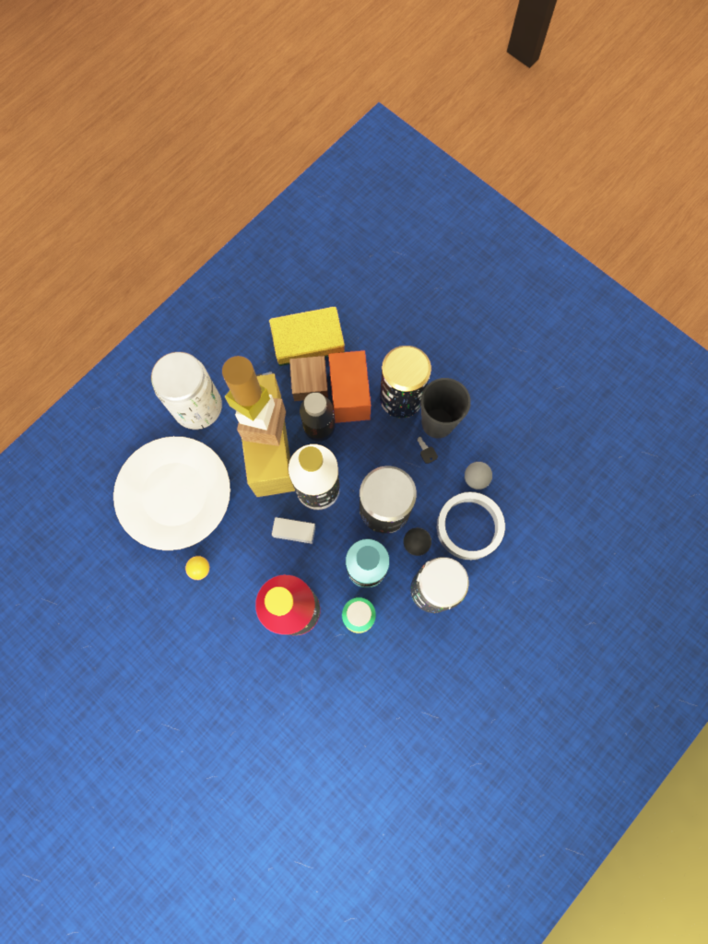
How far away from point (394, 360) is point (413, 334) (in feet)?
0.527

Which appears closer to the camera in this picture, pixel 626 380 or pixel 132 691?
pixel 132 691

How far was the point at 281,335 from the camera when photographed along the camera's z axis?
1.035m

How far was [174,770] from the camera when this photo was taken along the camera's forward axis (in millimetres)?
915

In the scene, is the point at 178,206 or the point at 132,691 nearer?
the point at 132,691

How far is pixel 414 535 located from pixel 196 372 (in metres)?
0.370

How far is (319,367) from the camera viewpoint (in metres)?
1.018

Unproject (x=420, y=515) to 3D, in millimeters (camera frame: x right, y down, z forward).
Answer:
(97, 64, 997)

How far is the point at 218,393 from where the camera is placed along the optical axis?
1.013m

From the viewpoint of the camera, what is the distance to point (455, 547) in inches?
37.85

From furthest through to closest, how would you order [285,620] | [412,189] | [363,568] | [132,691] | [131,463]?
[412,189], [131,463], [132,691], [363,568], [285,620]

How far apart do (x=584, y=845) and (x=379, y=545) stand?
18.57 inches

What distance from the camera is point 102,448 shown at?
1.024m

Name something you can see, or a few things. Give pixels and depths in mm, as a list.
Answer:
- cup (443,407): 1022 mm
- sponge (307,335): 1035 mm

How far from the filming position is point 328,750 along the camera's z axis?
3.018 ft

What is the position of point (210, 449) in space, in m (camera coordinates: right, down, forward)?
(-0.211, -0.033, 1.006)

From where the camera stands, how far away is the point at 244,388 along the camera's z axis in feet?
2.500

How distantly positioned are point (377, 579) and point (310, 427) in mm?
234
